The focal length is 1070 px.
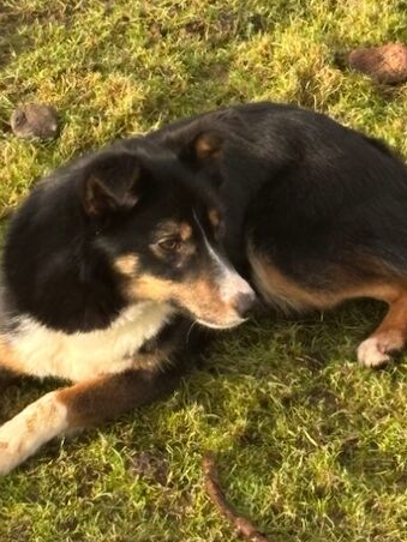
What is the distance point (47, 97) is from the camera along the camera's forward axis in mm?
5204

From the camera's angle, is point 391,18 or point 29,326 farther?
point 391,18

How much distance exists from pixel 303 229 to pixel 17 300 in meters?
1.13

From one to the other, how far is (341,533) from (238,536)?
33 centimetres

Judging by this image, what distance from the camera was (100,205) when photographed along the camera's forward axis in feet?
11.5

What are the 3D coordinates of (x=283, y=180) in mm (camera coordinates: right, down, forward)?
(311, -351, 4136)

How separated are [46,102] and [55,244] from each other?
5.44 feet

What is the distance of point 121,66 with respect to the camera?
5421 millimetres

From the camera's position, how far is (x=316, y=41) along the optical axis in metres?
5.43

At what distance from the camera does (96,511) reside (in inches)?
141

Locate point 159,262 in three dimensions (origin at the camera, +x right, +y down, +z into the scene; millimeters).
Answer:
(-150, -31, 3612)

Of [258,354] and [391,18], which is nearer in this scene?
[258,354]

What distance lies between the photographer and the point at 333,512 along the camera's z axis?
3579 millimetres

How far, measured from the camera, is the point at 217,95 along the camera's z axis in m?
5.26

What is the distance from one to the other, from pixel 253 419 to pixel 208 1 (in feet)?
8.97

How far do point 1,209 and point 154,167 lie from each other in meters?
1.32

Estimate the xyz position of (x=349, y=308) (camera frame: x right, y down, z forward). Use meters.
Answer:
(0.59, 0.15, 4.32)

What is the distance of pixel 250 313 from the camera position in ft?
12.3

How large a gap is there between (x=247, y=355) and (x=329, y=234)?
56 cm

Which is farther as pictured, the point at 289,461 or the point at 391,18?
the point at 391,18

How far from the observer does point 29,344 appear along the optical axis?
150 inches
